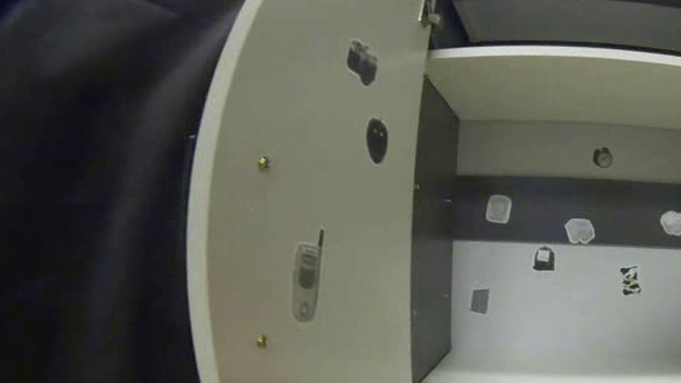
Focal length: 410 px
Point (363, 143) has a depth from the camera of 0.312 m.
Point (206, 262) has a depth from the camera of 0.172 m.
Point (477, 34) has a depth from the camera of 0.655 m.
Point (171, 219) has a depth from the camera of 0.731 m.
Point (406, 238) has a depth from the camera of 0.388 m.
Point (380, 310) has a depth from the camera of 0.321 m.
